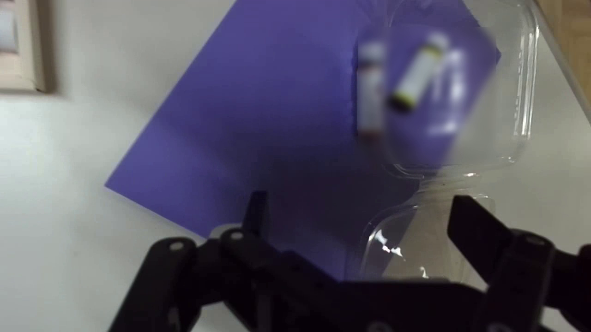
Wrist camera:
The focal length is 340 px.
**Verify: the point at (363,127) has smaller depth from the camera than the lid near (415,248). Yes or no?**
Yes.

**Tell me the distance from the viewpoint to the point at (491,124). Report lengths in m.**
I'd estimate 0.393 meters.

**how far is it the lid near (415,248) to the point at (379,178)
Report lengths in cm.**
Approximately 9.7 centimeters.

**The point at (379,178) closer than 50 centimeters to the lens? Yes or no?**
Yes.

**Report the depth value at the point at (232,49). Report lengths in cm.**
Looks like 25.2 centimeters.

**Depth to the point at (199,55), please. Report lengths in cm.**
24.3 centimeters, roughly.

